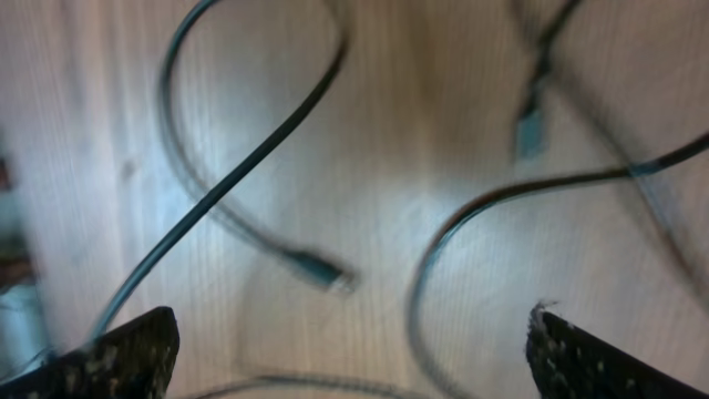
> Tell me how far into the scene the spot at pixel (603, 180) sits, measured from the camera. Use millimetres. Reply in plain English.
Its depth is about 190 millimeters.
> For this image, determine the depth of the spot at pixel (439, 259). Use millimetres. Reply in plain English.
Close to 213 millimeters.
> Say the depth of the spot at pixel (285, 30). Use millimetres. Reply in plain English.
That's 189 millimeters.
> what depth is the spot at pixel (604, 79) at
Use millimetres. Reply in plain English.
178 millimeters, roughly.
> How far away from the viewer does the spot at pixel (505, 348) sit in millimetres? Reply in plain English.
Looks like 223 millimeters.
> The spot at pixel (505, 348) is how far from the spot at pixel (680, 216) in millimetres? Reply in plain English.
Roughly 121 millimeters in a straight line.
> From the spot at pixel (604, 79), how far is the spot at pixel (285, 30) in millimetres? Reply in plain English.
About 164 millimeters.
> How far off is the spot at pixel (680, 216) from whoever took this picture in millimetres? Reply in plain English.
191 millimeters from the camera.
